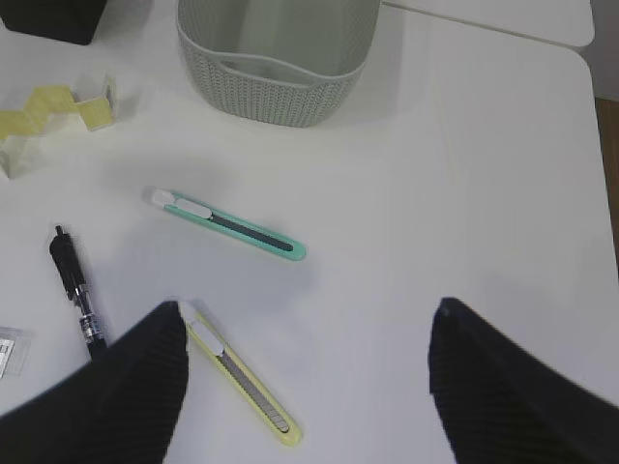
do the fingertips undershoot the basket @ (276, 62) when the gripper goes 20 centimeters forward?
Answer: Yes
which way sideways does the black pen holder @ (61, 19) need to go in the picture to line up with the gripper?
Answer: Right
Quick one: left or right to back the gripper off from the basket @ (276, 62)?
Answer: Right
